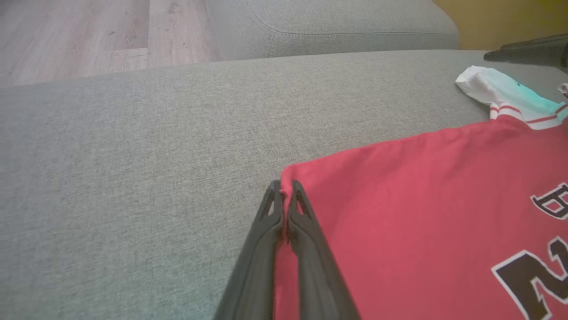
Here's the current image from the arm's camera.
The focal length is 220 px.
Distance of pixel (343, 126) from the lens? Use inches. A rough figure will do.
Around 7 in.
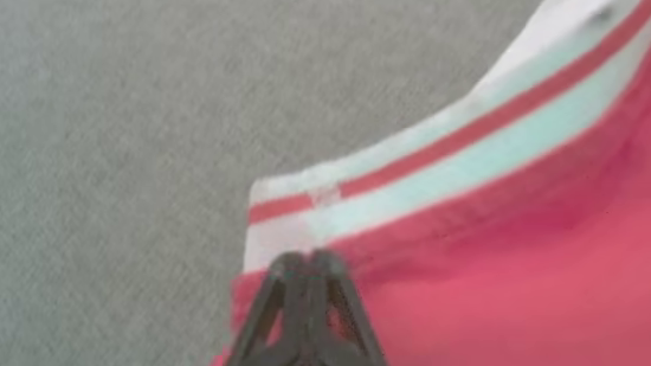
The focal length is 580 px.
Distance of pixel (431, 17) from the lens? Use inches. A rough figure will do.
Around 7 in.
